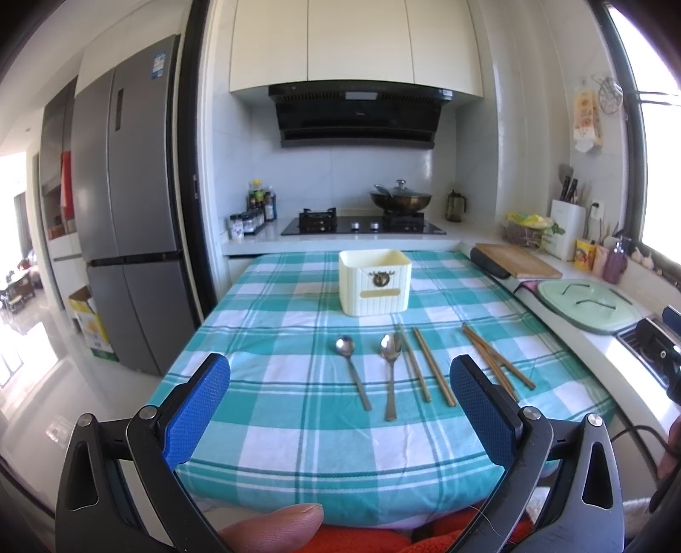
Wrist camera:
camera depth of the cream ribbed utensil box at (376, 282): 57.9 cm
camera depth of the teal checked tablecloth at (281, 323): 58.6 cm
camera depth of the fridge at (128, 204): 88.2 cm
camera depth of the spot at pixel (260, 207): 138.2 cm
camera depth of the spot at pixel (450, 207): 140.6 cm
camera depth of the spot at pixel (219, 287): 103.7 cm
